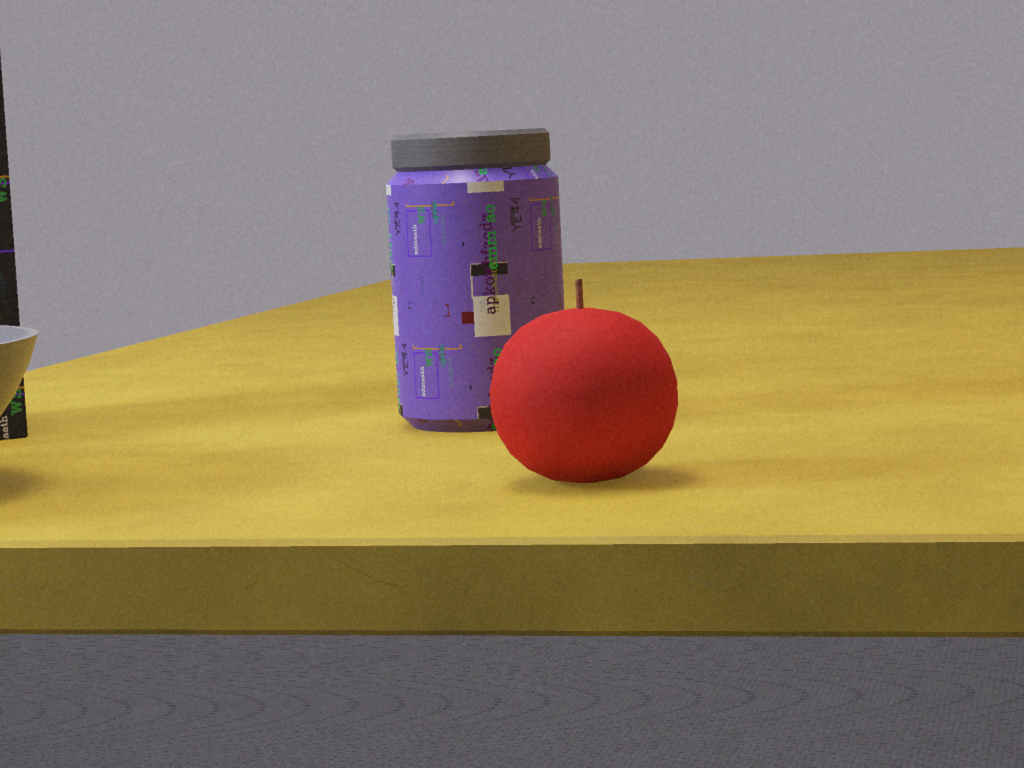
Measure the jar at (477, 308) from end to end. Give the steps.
Actual size ≈ 12.0 cm
Edges: (469, 132), (484, 431)
Apparent size = sqrt((484 - 469)^2 + (431 - 132)^2) = 299 px
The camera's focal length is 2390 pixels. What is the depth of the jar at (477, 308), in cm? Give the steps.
Depth = focal length * actual size / apparent size = 2390 * 12.0 / 299 = 95.9 cm
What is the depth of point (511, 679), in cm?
420.0
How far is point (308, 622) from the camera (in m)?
0.73
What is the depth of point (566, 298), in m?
1.69
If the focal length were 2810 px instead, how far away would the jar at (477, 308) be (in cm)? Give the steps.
Depth = focal length * actual size / apparent size = 2810 * 12.0 / 299 = 112.8 cm
